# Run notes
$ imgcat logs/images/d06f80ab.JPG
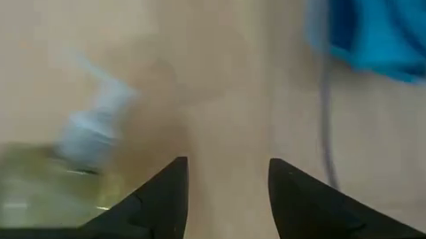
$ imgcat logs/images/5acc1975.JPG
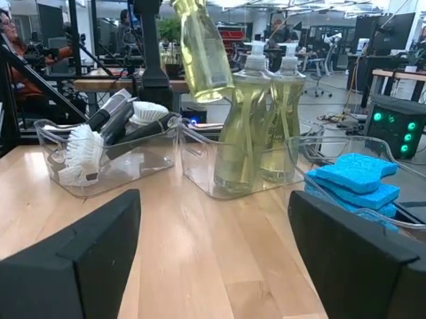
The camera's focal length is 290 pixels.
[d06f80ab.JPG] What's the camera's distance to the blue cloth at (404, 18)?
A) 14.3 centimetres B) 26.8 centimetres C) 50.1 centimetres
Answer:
A)
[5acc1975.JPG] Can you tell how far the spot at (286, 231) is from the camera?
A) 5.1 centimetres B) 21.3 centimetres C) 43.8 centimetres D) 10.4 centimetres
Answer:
C)
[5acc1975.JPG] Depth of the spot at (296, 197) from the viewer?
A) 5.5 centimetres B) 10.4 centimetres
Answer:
B)
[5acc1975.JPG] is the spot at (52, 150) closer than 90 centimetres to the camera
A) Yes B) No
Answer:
A)
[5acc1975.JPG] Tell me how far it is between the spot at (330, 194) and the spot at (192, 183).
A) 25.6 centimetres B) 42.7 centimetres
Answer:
A)
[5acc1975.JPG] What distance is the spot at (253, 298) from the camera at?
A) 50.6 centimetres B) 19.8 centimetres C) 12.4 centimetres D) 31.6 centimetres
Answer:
D)
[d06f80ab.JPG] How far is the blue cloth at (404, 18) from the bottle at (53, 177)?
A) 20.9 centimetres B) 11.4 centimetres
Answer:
A)
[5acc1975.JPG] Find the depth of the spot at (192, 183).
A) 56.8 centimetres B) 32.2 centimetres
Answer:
A)
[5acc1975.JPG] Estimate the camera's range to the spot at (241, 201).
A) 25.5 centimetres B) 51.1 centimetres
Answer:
B)
